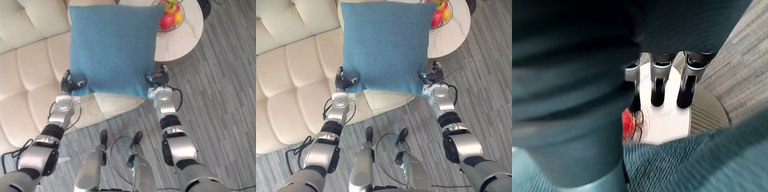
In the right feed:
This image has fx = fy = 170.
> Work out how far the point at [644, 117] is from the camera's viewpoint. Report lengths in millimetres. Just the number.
561
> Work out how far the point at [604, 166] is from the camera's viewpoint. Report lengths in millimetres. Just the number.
63
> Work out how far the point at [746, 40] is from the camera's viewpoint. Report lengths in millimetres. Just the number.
705
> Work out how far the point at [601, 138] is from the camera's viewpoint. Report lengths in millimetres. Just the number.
60
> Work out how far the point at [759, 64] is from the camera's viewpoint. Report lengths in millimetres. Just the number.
648
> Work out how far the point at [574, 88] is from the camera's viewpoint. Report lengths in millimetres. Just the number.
51
